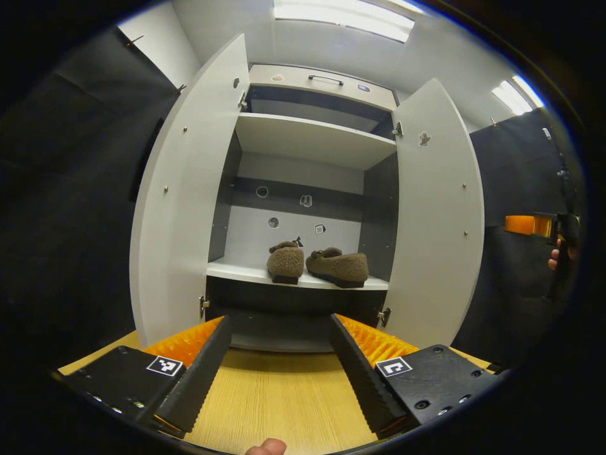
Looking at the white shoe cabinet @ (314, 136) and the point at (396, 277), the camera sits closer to the point at (396, 277).
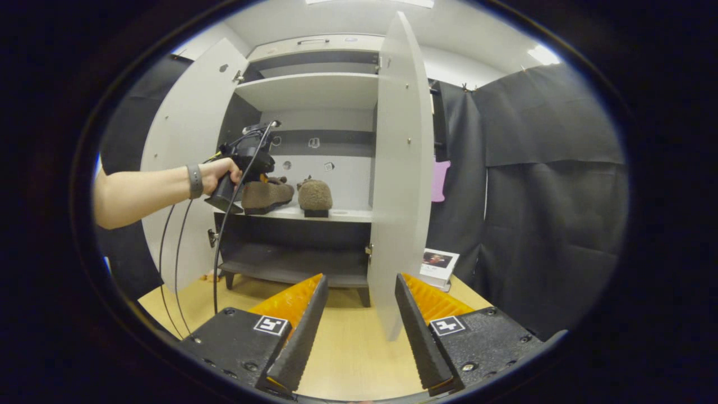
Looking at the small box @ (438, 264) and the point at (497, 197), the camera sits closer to the small box @ (438, 264).
